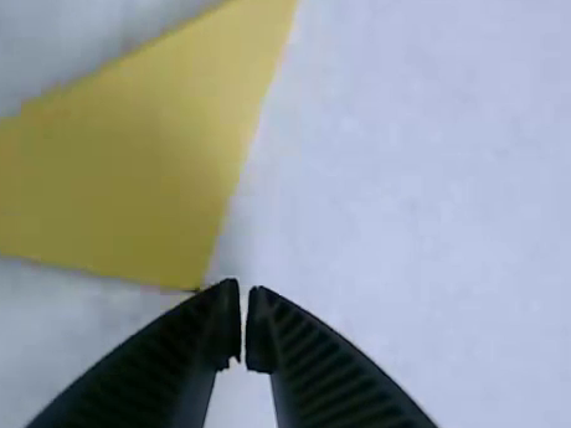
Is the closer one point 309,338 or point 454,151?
point 309,338

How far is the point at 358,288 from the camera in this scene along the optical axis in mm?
157

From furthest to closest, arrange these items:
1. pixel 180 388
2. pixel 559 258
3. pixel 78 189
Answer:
pixel 559 258 > pixel 78 189 > pixel 180 388

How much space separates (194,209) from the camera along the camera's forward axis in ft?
0.440

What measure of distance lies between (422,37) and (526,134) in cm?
4.1

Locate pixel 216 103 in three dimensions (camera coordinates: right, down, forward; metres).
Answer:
(-0.016, -0.025, 0.127)

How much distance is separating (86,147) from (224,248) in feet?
0.141

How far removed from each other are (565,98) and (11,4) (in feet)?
0.454

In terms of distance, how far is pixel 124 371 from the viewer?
9.9 centimetres

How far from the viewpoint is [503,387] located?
17.8cm

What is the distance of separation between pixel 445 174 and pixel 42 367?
0.383 ft

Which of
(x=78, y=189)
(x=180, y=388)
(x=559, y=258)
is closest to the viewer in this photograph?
(x=180, y=388)

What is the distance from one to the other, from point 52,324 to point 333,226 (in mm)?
76

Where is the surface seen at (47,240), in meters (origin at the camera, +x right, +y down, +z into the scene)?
(-0.054, 0.006, 0.126)

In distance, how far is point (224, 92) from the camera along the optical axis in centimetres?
12.7

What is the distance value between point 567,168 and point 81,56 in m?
0.131

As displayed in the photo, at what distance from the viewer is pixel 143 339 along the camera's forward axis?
0.108 metres

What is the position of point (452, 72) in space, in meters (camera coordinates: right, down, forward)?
(0.042, -0.036, 0.146)

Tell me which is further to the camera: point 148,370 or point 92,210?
point 92,210

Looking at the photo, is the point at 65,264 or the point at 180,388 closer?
the point at 180,388

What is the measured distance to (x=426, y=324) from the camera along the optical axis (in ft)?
0.537

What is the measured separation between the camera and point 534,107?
0.504 ft

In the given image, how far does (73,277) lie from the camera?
13.6 centimetres
